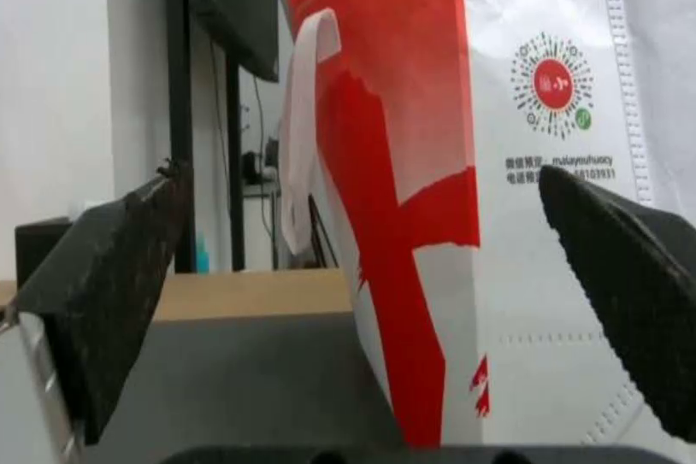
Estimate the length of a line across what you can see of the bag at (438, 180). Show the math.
Real size ≈ 21.7 cm
Endpoints: (283, 200), (645, 154)
Size in the image = √((645 - 283)² + (200 - 154)²) = 365 px
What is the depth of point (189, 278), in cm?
81.4
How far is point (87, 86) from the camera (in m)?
0.85
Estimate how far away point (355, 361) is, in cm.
45.4
